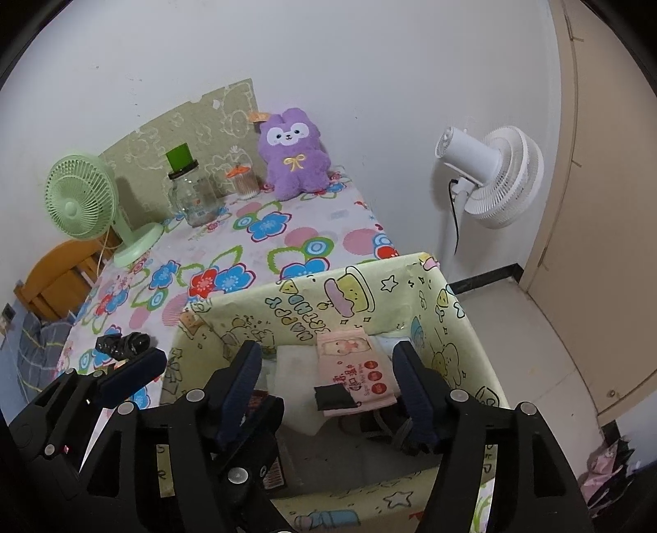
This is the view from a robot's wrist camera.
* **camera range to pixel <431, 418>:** 65 mm.
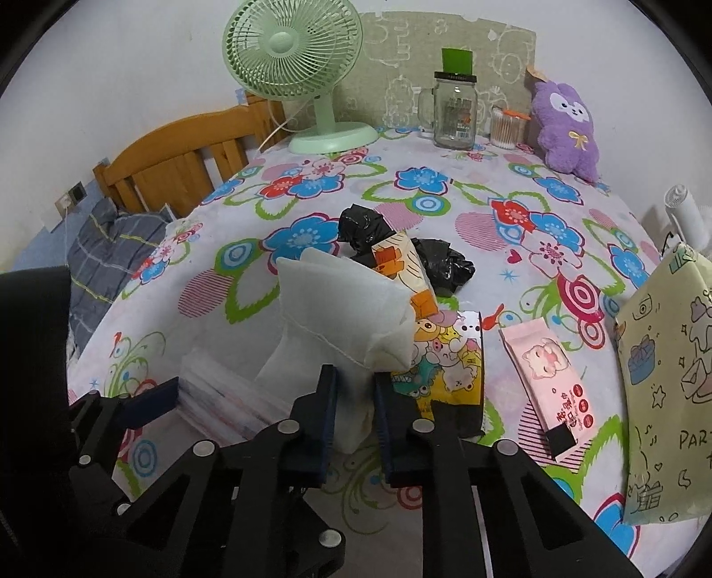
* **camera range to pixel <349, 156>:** 393 mm.
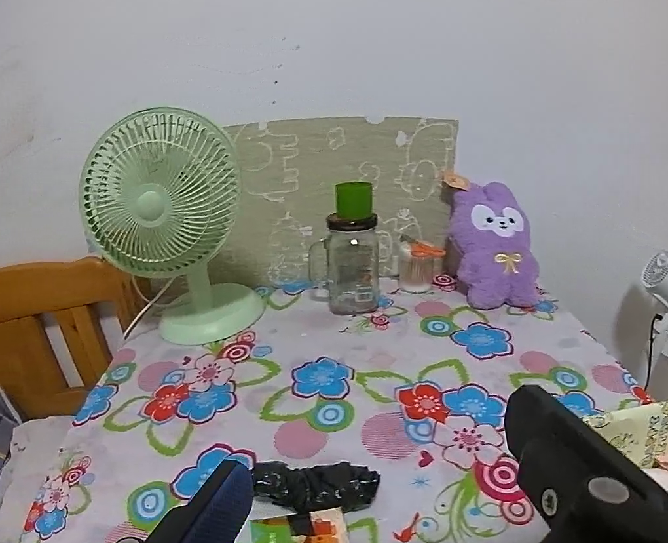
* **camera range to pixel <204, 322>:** 557 mm.
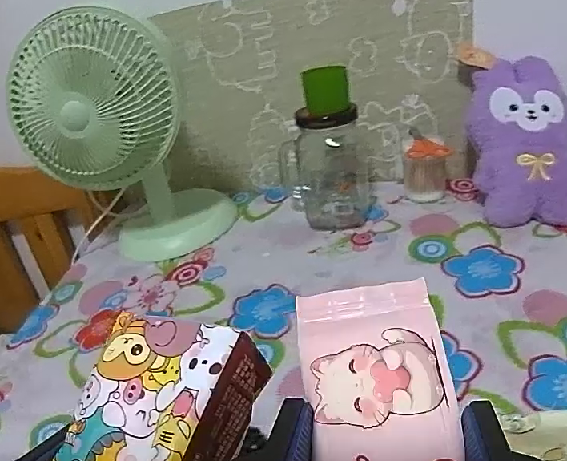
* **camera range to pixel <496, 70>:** 550 mm.
